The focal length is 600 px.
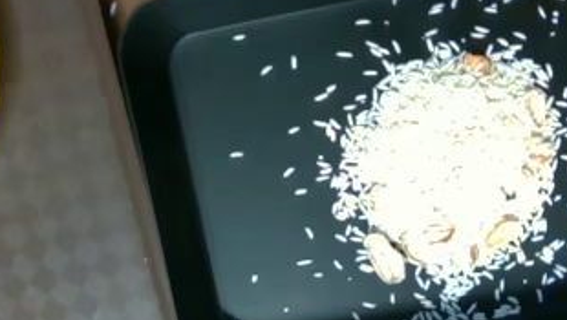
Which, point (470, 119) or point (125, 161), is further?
point (125, 161)

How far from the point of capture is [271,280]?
299 mm

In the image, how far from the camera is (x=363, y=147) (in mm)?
291

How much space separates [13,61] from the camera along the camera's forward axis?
0.310 m

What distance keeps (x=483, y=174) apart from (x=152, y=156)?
159mm

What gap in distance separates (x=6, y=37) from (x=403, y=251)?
0.224m

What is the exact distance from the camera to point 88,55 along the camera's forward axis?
30.5cm

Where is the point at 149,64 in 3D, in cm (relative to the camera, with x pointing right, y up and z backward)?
(-6.2, 4.3, -28.7)

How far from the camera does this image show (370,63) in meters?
0.290

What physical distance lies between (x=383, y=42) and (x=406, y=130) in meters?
0.044

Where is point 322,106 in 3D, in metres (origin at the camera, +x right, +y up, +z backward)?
(0.020, 0.025, -0.293)

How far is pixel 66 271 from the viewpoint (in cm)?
30.9

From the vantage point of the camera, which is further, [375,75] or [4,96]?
[4,96]

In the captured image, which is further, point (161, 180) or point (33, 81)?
point (33, 81)

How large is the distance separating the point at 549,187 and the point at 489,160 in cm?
3.3

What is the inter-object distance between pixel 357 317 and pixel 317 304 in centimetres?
2.2

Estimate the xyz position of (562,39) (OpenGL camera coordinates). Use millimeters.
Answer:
(133, 57, -280)

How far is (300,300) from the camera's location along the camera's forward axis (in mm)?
298

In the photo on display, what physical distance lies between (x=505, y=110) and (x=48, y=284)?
247mm

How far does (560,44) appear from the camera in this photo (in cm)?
28.0

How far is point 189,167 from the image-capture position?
0.987ft
